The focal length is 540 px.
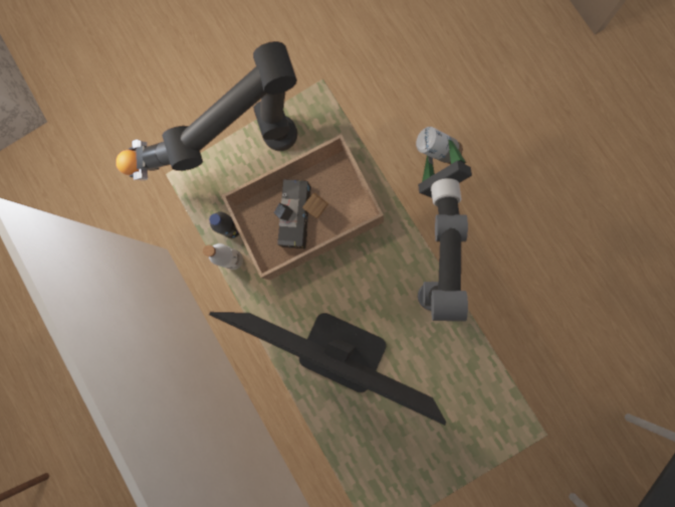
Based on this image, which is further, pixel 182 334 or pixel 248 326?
pixel 182 334

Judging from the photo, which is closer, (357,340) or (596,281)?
(357,340)

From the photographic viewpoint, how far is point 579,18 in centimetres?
231.2

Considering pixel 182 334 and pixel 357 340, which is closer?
pixel 357 340

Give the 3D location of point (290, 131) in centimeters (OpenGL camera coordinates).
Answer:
(-14.0, 36.6, -163.0)

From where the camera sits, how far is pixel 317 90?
167.4cm

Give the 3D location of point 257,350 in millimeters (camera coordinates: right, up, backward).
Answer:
(-334, -406, -2276)

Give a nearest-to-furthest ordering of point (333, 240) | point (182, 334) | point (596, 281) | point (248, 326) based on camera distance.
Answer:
point (248, 326)
point (333, 240)
point (182, 334)
point (596, 281)

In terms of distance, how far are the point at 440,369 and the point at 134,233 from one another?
59.35 inches

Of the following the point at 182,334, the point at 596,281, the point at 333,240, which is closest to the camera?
the point at 333,240

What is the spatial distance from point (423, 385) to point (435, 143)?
687 mm

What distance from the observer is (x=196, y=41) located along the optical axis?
246.0 cm

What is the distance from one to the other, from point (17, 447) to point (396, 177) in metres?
1.969

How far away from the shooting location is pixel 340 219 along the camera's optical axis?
5.310ft

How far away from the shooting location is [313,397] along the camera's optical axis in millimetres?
1569

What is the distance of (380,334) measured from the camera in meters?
1.572

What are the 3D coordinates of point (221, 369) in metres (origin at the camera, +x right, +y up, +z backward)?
(-0.455, -0.455, -2.135)

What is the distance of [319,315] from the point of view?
1.584 m

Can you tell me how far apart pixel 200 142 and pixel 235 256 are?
0.351 m

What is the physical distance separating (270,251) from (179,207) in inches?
36.14

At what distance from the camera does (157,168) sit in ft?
4.862

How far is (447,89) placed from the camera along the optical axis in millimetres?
2329

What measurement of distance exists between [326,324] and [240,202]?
0.452 metres
